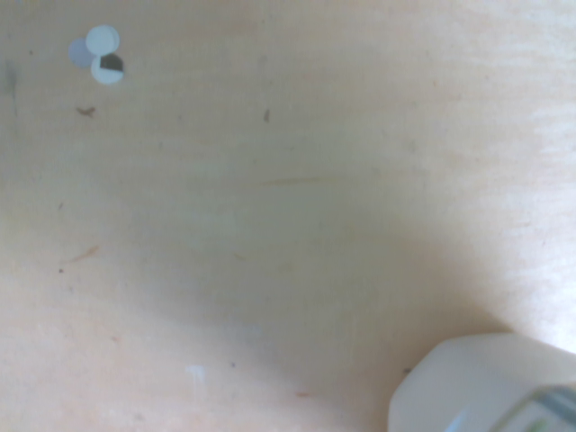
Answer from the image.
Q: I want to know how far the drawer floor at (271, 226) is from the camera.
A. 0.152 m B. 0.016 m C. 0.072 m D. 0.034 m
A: A.
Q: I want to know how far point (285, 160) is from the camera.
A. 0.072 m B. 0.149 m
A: B.
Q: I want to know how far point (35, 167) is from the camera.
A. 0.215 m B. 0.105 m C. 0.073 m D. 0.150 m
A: D.
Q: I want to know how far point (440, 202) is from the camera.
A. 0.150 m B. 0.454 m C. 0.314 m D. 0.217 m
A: A.
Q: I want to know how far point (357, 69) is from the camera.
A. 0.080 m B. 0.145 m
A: B.
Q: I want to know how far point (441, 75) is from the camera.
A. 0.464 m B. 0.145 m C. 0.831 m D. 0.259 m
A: B.
